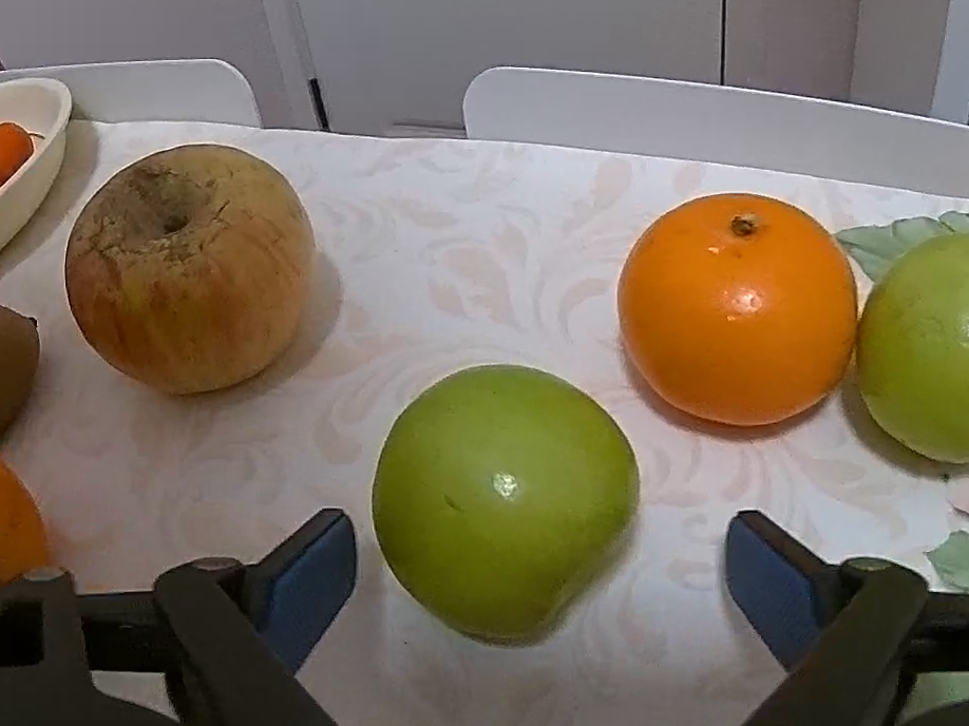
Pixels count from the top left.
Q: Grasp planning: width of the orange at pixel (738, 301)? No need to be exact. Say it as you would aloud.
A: Six centimetres
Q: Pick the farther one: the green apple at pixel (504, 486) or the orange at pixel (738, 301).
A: The orange
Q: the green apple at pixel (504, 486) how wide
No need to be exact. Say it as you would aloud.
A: Five centimetres
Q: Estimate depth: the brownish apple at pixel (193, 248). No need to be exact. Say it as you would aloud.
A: Eighteen centimetres
